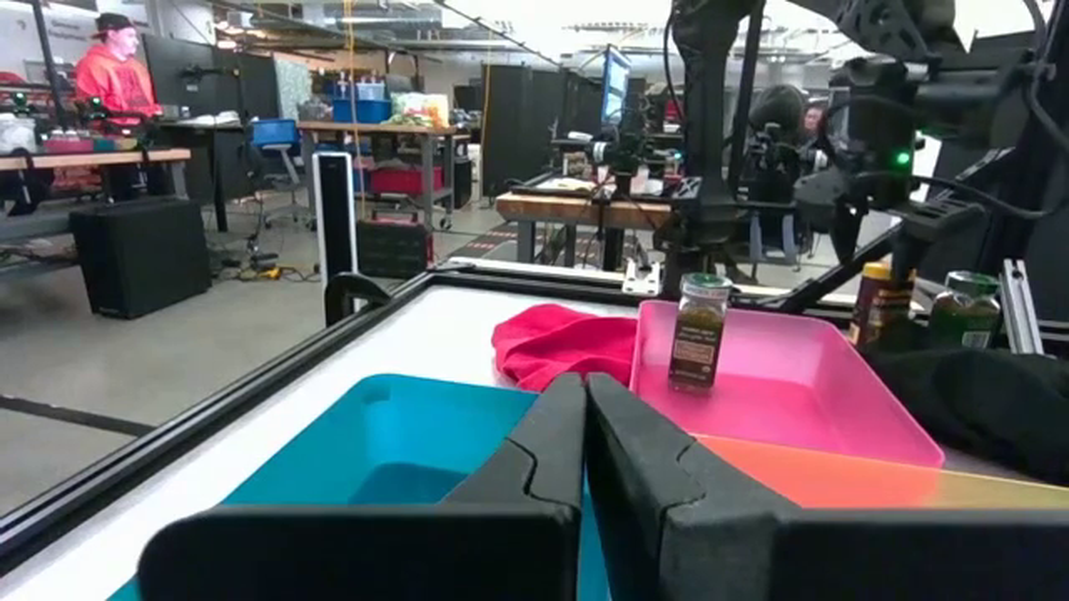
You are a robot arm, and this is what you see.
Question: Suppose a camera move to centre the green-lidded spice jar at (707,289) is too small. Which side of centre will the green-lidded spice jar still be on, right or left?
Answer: right

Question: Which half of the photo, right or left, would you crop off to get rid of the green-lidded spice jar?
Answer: right

